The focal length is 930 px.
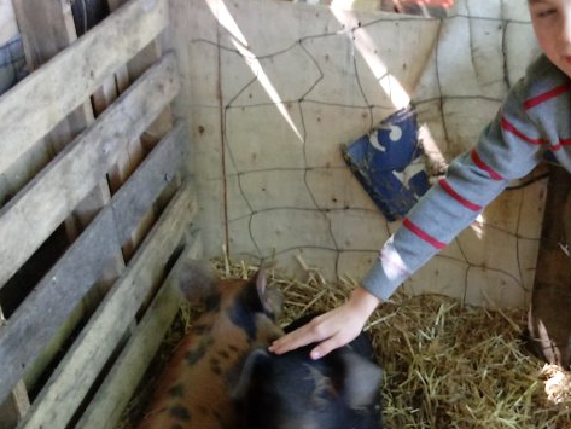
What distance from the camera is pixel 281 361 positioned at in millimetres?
3123

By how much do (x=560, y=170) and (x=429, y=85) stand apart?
60 cm

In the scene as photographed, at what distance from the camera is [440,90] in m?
3.55

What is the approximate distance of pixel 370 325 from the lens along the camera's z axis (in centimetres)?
395

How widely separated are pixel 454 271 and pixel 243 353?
1.07 m

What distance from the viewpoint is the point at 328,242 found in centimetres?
413

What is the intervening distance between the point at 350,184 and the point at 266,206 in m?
0.41

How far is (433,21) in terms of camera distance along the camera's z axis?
3.44 m

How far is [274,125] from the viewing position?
3.85 meters

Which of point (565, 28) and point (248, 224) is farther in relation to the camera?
point (248, 224)

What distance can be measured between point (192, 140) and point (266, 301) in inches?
31.0

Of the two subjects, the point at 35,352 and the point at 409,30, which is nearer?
the point at 35,352

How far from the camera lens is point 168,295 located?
3944mm

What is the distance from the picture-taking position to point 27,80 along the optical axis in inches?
102

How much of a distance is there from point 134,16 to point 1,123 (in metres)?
0.95

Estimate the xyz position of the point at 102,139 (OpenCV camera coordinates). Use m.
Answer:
(-0.59, -0.24, 3.13)

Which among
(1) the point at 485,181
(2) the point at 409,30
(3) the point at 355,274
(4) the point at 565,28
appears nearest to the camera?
(4) the point at 565,28

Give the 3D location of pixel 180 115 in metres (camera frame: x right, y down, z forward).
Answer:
(-0.43, -0.40, 3.91)

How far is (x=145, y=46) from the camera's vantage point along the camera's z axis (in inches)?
138

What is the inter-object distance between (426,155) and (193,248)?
1144 mm

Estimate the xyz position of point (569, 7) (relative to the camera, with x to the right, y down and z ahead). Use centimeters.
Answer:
(66, -48, 214)

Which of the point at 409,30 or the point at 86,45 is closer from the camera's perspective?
the point at 86,45

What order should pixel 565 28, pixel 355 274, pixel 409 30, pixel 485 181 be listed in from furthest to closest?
pixel 355 274 > pixel 409 30 > pixel 485 181 > pixel 565 28
